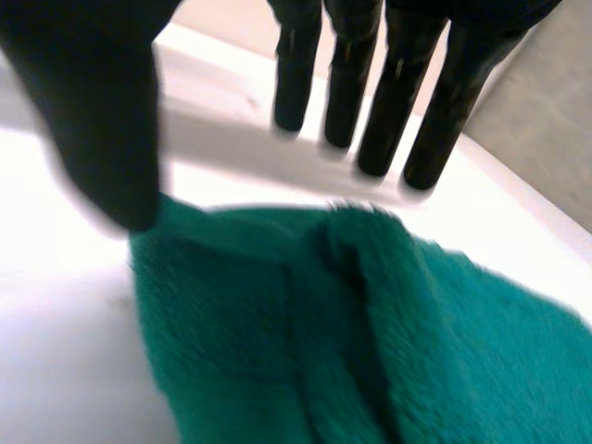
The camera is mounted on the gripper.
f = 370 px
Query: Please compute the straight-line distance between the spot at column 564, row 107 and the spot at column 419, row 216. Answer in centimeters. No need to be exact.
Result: 53 centimeters.
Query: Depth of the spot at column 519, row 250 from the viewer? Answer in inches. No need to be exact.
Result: 15 inches.
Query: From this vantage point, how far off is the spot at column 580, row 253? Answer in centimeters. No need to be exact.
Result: 47 centimeters.
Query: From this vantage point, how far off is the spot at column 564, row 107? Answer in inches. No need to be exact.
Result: 26 inches.
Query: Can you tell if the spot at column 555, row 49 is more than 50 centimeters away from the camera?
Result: Yes.
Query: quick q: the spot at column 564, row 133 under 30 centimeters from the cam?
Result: No.
